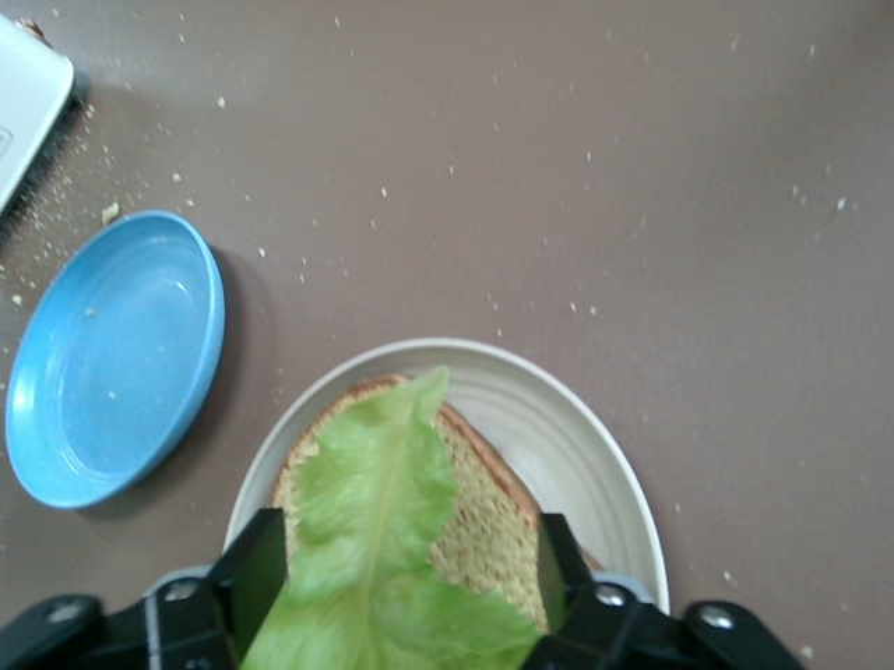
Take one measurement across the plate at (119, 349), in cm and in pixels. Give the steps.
True span ~ 19.3 cm
Opposite edges: (45, 503), (185, 222)
Span in pixels = sqrt((185 - 45)**2 + (503 - 222)**2) = 314 px
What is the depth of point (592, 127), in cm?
27.6
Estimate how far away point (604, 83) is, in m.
0.282
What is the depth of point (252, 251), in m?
0.358
